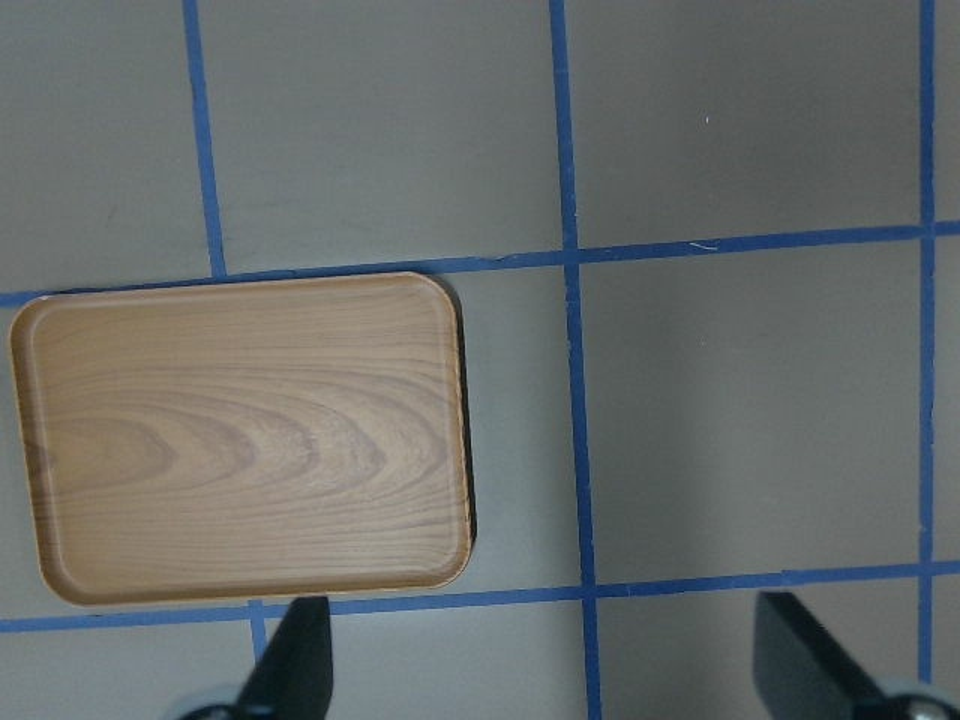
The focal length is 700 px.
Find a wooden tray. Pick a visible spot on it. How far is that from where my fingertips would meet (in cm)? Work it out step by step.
Where the fingertips would meet: pixel (538, 612), depth: about 16.0 cm
Wooden tray: pixel (251, 438), depth: about 49.5 cm
Forward = object depth - fingertip depth = 49.5 - 16.0 = 33.5 cm
Right of the fingertips: about -17.8 cm
Down from the fingertips: about -0.3 cm
Distance = sqrt(forward^2 + right^2 + down^2) = sqrt(33.5^2 + (-17.8)^2 + (-0.3)^2) = 37.9 cm
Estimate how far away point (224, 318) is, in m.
0.486
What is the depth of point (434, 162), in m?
0.474
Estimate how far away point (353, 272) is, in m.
0.482
